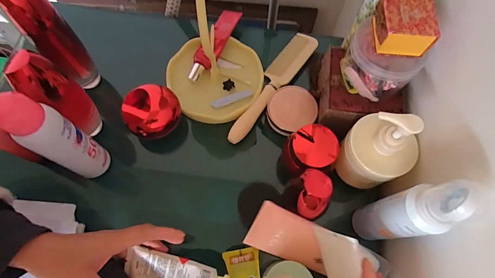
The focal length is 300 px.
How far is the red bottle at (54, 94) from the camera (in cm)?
35.5
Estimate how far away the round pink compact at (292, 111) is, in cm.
44.0
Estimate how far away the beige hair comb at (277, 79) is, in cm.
46.7
